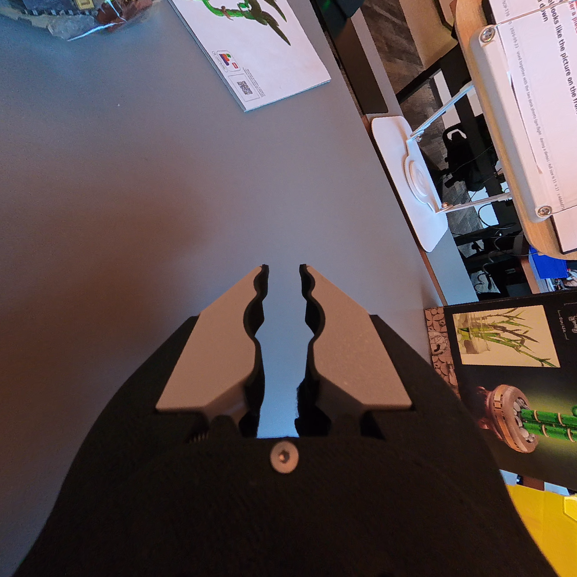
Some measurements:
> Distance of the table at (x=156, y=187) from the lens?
Around 153 millimetres.
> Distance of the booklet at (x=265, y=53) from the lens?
Around 242 millimetres.
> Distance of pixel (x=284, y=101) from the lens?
Around 248 millimetres.
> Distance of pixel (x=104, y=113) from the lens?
Around 143 millimetres.
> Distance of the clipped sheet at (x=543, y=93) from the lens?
Around 247 millimetres.
